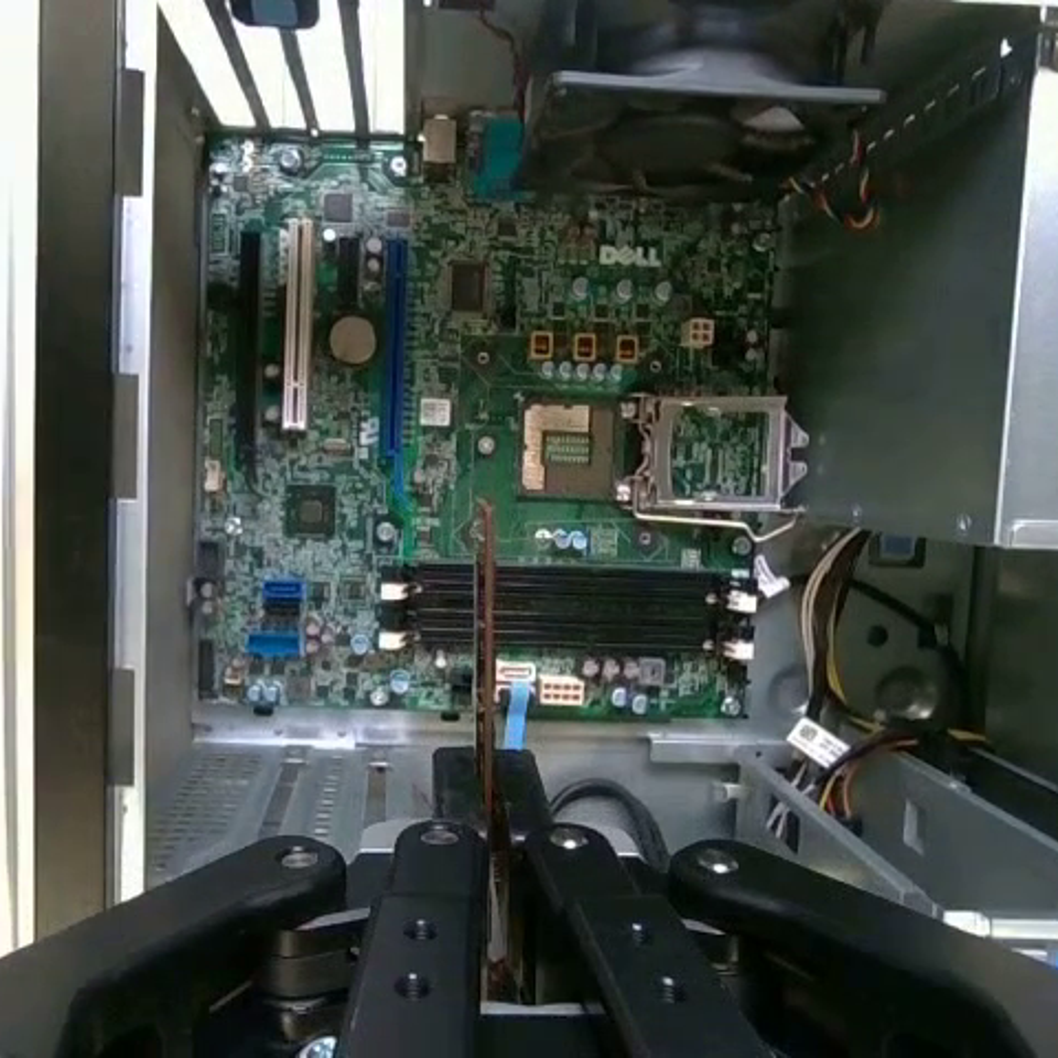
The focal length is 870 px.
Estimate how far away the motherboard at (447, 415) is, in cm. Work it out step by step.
Real size: about 24.4 cm
Edges: (200, 408), (781, 426)
Apparent size = sqrt((781 - 200)^2 + (426 - 408)^2) = 581 px
Depth = focal length * real size / apparent size = 870 * 24.4 / 581 = 36.5 cm
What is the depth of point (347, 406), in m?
0.38
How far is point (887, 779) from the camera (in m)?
0.35
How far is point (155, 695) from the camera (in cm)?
33.2
